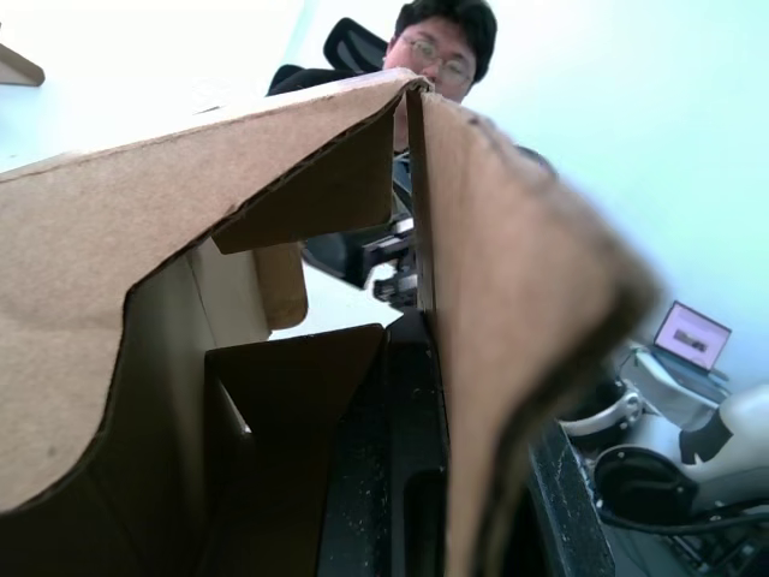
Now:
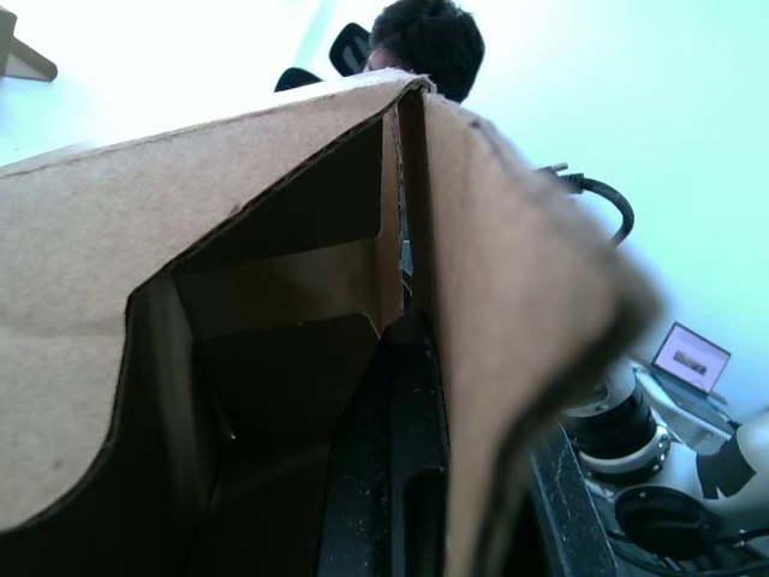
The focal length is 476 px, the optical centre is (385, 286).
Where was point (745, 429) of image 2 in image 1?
[731, 398]
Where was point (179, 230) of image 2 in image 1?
on the gripper
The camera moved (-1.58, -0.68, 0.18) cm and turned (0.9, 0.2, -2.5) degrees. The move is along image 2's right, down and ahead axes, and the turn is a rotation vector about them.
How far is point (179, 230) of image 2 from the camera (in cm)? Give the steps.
Same point in image 1: it moves with the camera, so can't triangulate
Depth by eye ≈ 5.1 cm
